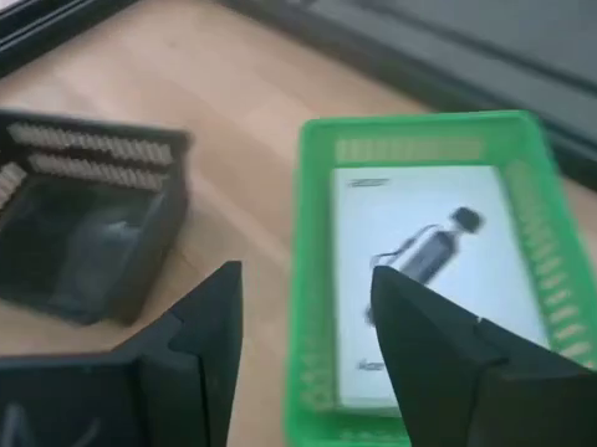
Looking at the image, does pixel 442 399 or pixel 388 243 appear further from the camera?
pixel 388 243

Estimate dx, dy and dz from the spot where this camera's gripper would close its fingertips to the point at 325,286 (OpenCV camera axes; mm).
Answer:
(7, 10, 76)

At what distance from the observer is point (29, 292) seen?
236mm

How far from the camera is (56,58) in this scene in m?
0.368

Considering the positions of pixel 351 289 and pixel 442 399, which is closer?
pixel 442 399

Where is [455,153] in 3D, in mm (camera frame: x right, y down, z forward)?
(84, -38, 221)

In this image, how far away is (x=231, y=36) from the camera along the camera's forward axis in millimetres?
364

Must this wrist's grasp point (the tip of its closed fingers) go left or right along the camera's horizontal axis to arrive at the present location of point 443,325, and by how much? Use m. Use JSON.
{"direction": "right", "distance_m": 0.022}

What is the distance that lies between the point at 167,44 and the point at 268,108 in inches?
5.48

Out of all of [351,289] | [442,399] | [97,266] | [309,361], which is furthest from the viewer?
[97,266]

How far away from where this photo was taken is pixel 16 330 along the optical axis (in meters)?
0.222

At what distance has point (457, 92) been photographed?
27.8 cm

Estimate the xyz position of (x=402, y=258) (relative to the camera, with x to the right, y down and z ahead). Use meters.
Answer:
(0.048, 0.017, 0.191)

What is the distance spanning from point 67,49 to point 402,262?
14.83 inches

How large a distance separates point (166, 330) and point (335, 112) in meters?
0.258

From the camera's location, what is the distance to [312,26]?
0.333 meters

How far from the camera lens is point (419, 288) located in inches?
3.68

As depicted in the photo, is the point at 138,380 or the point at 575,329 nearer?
the point at 138,380

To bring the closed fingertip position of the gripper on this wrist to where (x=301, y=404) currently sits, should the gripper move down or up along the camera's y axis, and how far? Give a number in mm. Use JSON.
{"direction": "down", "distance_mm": 46}

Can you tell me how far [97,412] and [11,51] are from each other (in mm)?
441

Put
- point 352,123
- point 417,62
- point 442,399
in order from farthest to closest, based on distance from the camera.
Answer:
point 417,62 > point 352,123 > point 442,399

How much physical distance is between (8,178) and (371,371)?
0.266 m

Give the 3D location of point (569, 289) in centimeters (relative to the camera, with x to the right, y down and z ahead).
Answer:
(10.8, 2.7, 16.7)

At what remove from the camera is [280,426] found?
0.620 feet

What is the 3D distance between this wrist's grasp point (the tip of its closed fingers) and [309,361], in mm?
59

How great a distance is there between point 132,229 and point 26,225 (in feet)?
0.256

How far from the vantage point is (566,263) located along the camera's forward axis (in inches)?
6.66
